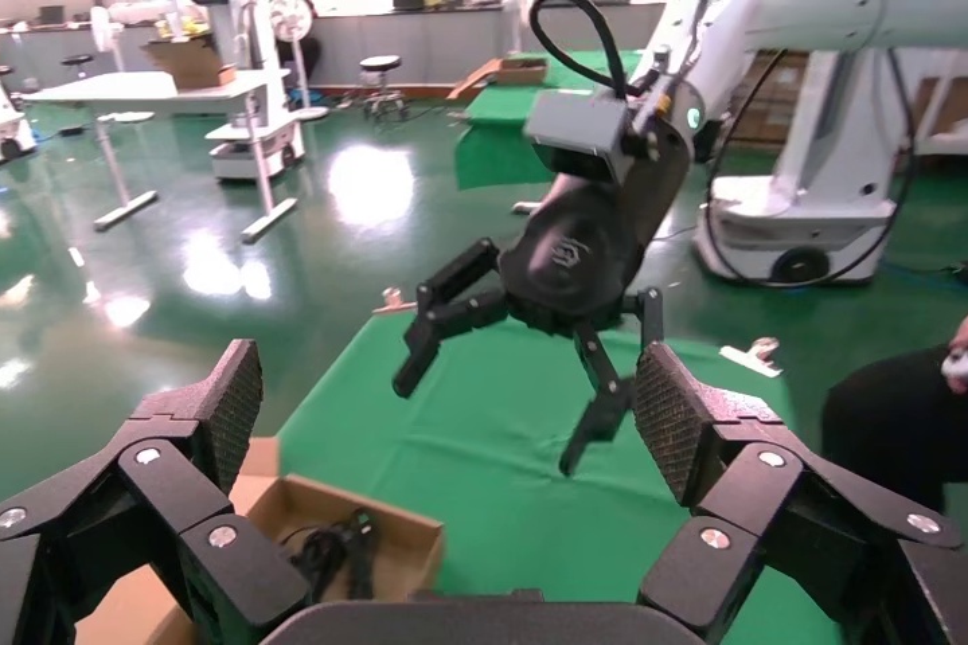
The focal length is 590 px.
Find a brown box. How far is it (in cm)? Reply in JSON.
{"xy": [187, 59], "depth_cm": 283.7}
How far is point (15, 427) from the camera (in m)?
2.021
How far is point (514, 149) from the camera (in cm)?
181.6
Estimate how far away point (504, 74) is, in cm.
230.7
